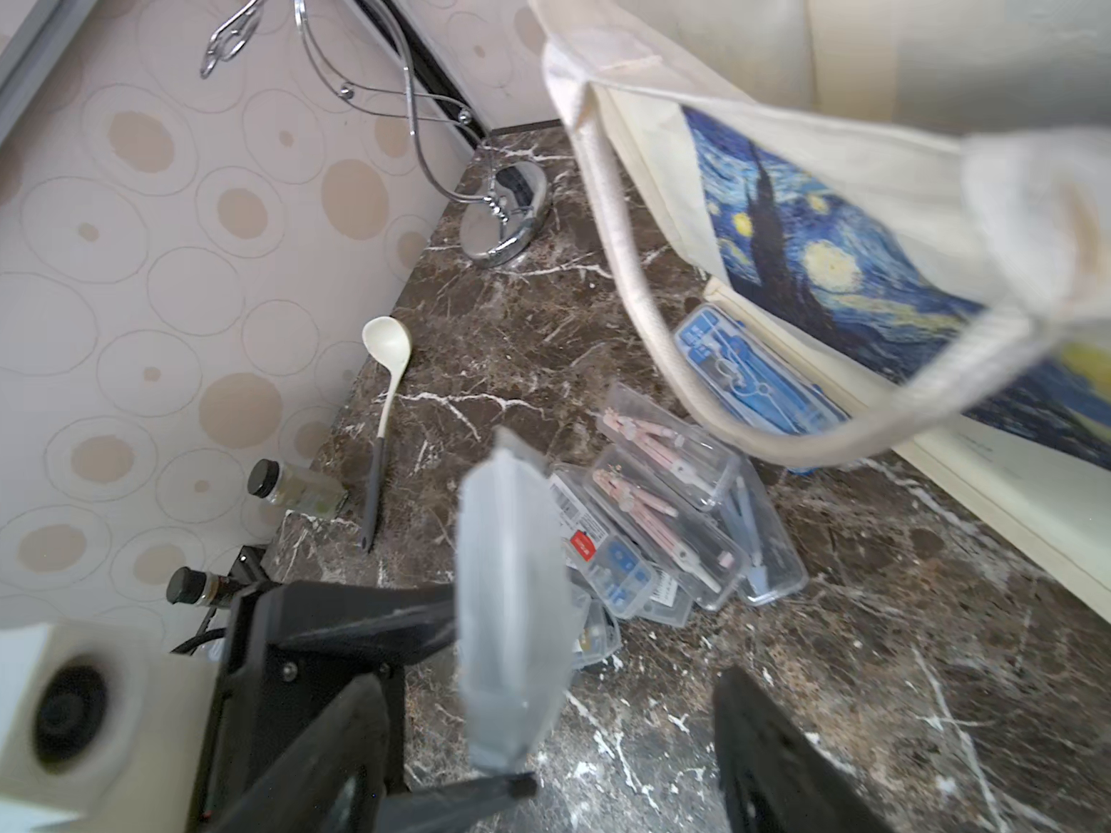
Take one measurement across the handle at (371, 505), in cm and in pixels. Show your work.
True size ~ 13.3 cm
Opposite edges: (366, 551), (380, 437)
Size in the image = sqrt((380 - 366)**2 + (551 - 437)**2) = 115 px
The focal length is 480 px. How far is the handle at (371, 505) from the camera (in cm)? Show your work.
Distance = focal length * true size / size in the image = 480 * 13.3 / 115 = 55.5 cm
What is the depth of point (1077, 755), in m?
0.228
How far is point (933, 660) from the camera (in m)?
0.267
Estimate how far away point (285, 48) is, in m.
0.614
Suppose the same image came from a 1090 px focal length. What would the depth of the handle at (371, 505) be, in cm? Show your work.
Distance = focal length * true size / size in the image = 1090 * 13.3 / 115 = 126.1 cm
